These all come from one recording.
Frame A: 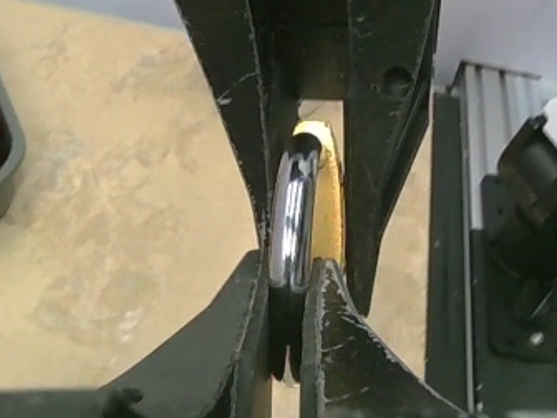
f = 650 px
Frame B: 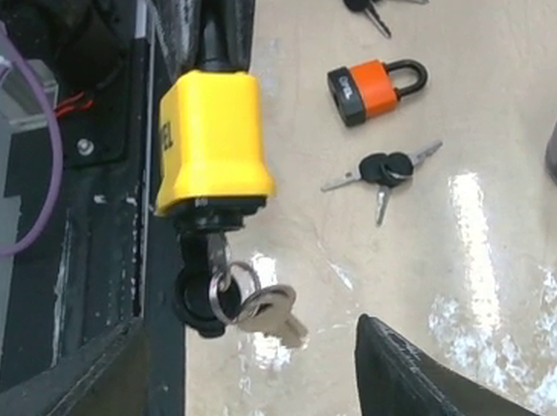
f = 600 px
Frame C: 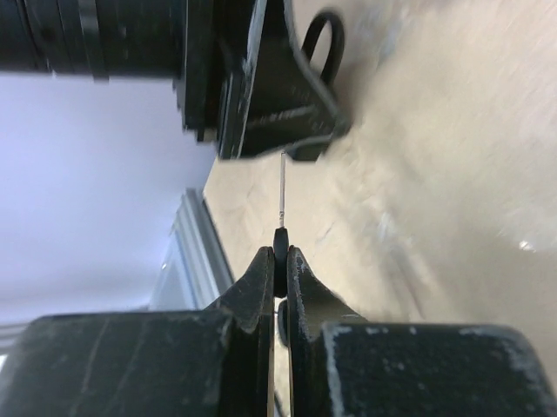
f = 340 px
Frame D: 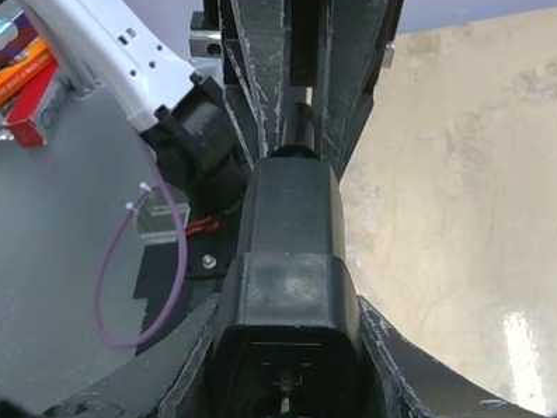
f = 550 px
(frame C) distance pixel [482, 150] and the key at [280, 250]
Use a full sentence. The Euclidean distance from pixel [482, 150] to the key at [280, 250] measures 4.0 in.
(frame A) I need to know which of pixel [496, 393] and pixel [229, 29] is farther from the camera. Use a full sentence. Out of pixel [496, 393] and pixel [229, 29], the one further from the camera is pixel [496, 393].
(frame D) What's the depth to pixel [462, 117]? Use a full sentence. Measured from the camera, pixel [462, 117] is 23.6 in away.
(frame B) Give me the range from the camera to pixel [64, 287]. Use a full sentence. From where the picture was taken, pixel [64, 287] is about 18.3 in away.
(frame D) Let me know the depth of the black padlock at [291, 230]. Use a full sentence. The black padlock at [291, 230] is at a depth of 4.1 in.
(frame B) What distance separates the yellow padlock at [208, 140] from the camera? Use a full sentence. The yellow padlock at [208, 140] is at a depth of 6.1 in.
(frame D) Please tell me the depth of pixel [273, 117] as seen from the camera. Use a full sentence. Measured from the camera, pixel [273, 117] is 6.4 in away.
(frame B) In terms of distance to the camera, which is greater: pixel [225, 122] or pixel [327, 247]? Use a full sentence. Comparing how far pixel [225, 122] and pixel [327, 247] are from the camera, the farther is pixel [327, 247].
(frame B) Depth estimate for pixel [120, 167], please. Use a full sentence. From the lens, pixel [120, 167] is about 19.9 in away.
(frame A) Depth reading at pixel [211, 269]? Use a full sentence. Measured from the camera, pixel [211, 269] is 20.7 in away.
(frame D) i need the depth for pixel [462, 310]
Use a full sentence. Pixel [462, 310] has a depth from the camera of 18.1 in.
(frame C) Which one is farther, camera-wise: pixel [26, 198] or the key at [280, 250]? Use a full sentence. Of pixel [26, 198] and the key at [280, 250], the one with the larger depth is pixel [26, 198].
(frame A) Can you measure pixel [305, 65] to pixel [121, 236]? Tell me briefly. Straight-line distance, pixel [305, 65] to pixel [121, 236]: 14.3 in.
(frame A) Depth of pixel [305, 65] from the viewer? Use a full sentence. The estimated depth of pixel [305, 65] from the camera is 8.1 in.
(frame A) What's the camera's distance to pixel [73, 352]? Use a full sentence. The depth at pixel [73, 352] is 18.4 in.
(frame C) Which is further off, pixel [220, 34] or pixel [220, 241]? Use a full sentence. When pixel [220, 34] and pixel [220, 241] are compared by camera distance, the farther is pixel [220, 241].
